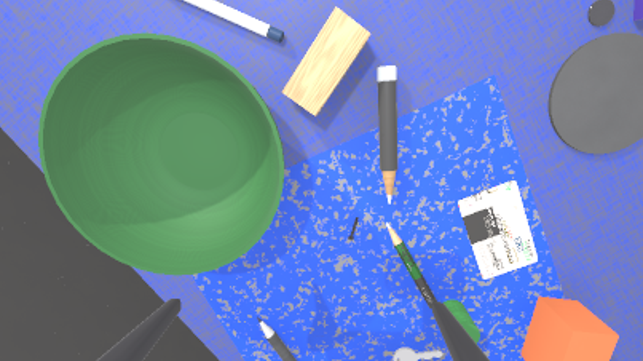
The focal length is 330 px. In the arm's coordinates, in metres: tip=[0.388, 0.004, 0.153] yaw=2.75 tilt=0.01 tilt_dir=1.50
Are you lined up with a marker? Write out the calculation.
Marker: at (388, 125)
Spot straight below the gripper: (325, 188)
Offset right in the image: about 0.051 m
Offset up in the image: about 0.057 m
Image right, in the arm's axes = (cos(yaw), sin(yaw)) = (cos(2.75), sin(2.75)) = (-0.924, 0.382)
Image up, in the arm's axes = (-sin(yaw), cos(yaw)) = (-0.382, -0.924)
Move = offset right * image right + offset up * image up = 0.051 * (-0.924, 0.382) + 0.057 * (-0.382, -0.924) = (-0.069, -0.033) m
Goal = tip + move = (0.388, 0.004) + (-0.069, -0.033) = (0.319, -0.029) m
Distance to move = sqrt((-0.069)^2 + (-0.033)^2) = 0.076 m
Lined up (within 0.02 m)? 0.076 >= 0.02, so no
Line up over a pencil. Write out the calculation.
Pencil: at (412, 267)
Spot straight below the gripper: (325, 188)
Offset right in the image: about 0.081 m
Offset up in the image: about -0.073 m
Image right, in the arm's axes = (cos(yaw), sin(yaw)) = (cos(2.75), sin(2.75)) = (-0.924, 0.382)
Image up, in the arm's axes = (-sin(yaw), cos(yaw)) = (-0.382, -0.924)
Move = offset right * image right + offset up * image up = 0.081 * (-0.924, 0.382) + (-0.073) * (-0.382, -0.924) = (-0.047, 0.098) m
Goal = tip + move = (0.388, 0.004) + (-0.047, 0.098) = (0.341, 0.102) m
Distance to move = sqrt((-0.047)^2 + 0.098^2) = 0.109 m
Already lined up (within 0.02 m)? 0.109 >= 0.02, so no
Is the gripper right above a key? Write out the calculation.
Key: at (412, 357)
Spot straight below the gripper: (325, 188)
Offset right in the image: about 0.089 m
Offset up in the image: about -0.177 m
Image right, in the arm's axes = (cos(yaw), sin(yaw)) = (cos(2.75), sin(2.75)) = (-0.924, 0.382)
Image up, in the arm's axes = (-sin(yaw), cos(yaw)) = (-0.382, -0.924)
Move = offset right * image right + offset up * image up = 0.089 * (-0.924, 0.382) + (-0.177) * (-0.382, -0.924) = (-0.015, 0.198) m
Goal = tip + move = (0.388, 0.004) + (-0.015, 0.198) = (0.373, 0.202) m
Distance to move = sqrt((-0.015)^2 + 0.198^2) = 0.199 m
Lined up (within 0.02 m)? 0.199 >= 0.02, so no
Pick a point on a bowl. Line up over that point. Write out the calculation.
Bowl: at (161, 154)
Spot straight below the gripper: (325, 188)
Offset right in the image: about -0.142 m
Offset up in the image: about 0.029 m
Image right, in the arm's axes = (cos(yaw), sin(yaw)) = (cos(2.75), sin(2.75)) = (-0.924, 0.382)
Image up, in the arm's axes = (-sin(yaw), cos(yaw)) = (-0.382, -0.924)
Move = offset right * image right + offset up * image up = -0.142 * (-0.924, 0.382) + 0.029 * (-0.382, -0.924) = (0.120, -0.081) m
Goal = tip + move = (0.388, 0.004) + (0.120, -0.081) = (0.508, -0.077) m
Distance to move = sqrt(0.120^2 + (-0.081)^2) = 0.145 m
Already lined up (within 0.02 m)? 0.145 >= 0.02, so no
